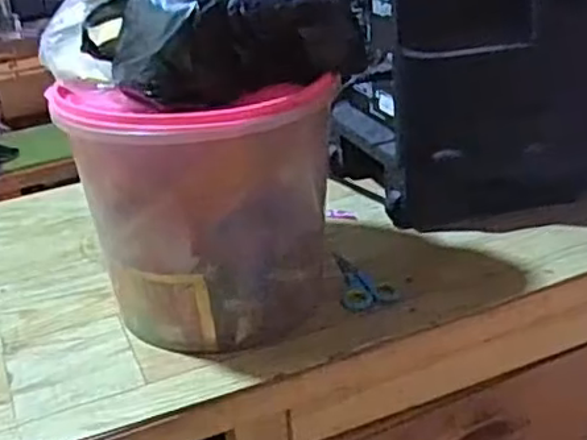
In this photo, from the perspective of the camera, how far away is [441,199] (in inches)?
34.58

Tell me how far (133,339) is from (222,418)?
0.413ft

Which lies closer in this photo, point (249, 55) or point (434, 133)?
point (249, 55)

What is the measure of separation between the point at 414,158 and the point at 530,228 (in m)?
0.17

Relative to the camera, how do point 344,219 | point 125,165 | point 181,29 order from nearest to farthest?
point 181,29
point 125,165
point 344,219

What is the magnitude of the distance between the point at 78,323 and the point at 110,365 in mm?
86

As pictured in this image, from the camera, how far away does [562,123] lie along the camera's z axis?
838 millimetres

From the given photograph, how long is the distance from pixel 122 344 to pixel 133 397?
0.08 metres

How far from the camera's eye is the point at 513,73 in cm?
80.8

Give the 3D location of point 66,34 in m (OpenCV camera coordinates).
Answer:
(-0.205, -0.168, 0.675)

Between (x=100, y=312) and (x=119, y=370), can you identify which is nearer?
(x=119, y=370)

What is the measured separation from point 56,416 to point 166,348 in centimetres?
11.9

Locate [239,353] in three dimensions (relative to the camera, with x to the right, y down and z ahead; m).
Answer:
(-0.050, 0.122, 0.700)

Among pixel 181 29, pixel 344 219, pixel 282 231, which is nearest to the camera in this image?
pixel 181 29

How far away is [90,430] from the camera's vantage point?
0.62 metres

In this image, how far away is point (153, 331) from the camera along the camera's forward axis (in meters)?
0.72

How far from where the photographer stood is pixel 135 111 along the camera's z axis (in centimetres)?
64.5

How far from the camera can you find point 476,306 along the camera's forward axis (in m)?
0.74

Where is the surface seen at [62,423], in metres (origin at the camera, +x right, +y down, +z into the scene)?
(-0.193, 0.169, 0.635)

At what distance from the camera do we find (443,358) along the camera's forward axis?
74.3 cm

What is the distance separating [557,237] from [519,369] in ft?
0.54

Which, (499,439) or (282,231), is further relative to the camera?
(499,439)

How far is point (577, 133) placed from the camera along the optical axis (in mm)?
847
